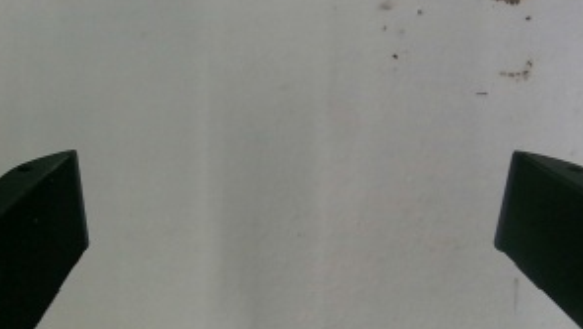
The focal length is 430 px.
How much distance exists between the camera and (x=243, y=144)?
18.9 cm

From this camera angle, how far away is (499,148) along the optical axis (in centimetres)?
19.8

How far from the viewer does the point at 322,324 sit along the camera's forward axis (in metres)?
0.199

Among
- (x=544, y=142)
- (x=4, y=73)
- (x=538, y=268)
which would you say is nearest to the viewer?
(x=538, y=268)

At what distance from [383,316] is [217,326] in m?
0.075

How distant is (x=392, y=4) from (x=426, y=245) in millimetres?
107

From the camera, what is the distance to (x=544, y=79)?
196mm

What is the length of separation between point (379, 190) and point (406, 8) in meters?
0.080

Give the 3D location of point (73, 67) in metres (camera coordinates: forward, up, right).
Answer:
(0.180, 0.043, -0.097)

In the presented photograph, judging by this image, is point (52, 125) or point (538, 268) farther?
point (52, 125)

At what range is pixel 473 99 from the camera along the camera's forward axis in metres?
0.195

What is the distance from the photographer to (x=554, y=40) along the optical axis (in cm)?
19.5

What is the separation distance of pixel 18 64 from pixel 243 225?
12.4cm

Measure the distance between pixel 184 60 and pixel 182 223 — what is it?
0.240ft

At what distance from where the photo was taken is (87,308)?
0.626 ft

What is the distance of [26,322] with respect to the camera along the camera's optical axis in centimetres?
7.2

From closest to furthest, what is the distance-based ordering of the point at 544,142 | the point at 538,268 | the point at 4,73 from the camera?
the point at 538,268 < the point at 4,73 < the point at 544,142

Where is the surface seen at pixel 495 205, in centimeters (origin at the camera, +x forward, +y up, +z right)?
(20.0, -1.8, 9.0)

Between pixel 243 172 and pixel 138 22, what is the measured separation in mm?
81

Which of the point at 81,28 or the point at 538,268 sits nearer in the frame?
the point at 538,268

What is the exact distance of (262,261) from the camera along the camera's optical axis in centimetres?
19.5

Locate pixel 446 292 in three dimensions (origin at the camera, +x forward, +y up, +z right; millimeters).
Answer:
(202, -57, 68)

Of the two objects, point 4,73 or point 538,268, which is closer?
point 538,268
